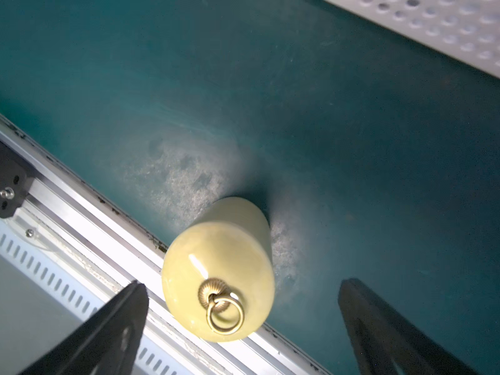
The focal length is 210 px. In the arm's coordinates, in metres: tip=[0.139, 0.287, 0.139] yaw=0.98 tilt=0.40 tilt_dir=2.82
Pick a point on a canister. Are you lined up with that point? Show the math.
Canister: at (219, 260)
Where the gripper would land: (247, 258)
Offset right in the picture ≈ -0.018 m
Offset up in the picture ≈ -0.001 m
Picture right, in the arm's axes = (cos(yaw), sin(yaw)) = (cos(0.98), sin(0.98)) = (0.557, 0.830)
Picture up, in the arm's axes = (-sin(yaw), cos(yaw)) = (-0.830, 0.557)
Move = offset right × picture right + offset up × picture up = -0.018 × (0.557, 0.830) + (-0.001) × (-0.830, 0.557) = (-0.009, -0.015) m
Target = tip + move = (0.139, 0.287) + (-0.009, -0.015) = (0.130, 0.272) m
Length of the move = √((-0.009)² + (-0.015)²) = 0.017 m
Lined up (within 0.02 m)? 0.017 < 0.02, so yes
